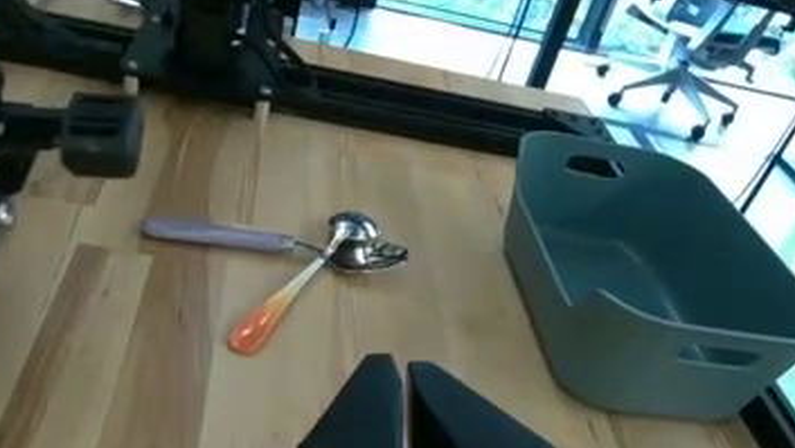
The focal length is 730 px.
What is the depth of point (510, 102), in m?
0.751
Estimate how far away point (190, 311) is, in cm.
40.7
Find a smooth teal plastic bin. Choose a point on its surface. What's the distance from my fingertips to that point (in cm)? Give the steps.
Where the fingertips would meet: pixel (418, 387), depth ≈ 10.9 cm
Smooth teal plastic bin: pixel (618, 212), depth ≈ 55.3 cm
Ahead = object depth − fingertip depth = 55.3 − 10.9 = 44.4 cm
Right of the fingertips ≈ 19.5 cm
Down from the fingertips ≈ -5.7 cm
Total distance = √(ahead² + right² + down²) = √(44.4² + 19.5² + (-5.7)²) = 48.8 cm
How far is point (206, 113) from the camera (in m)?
0.597
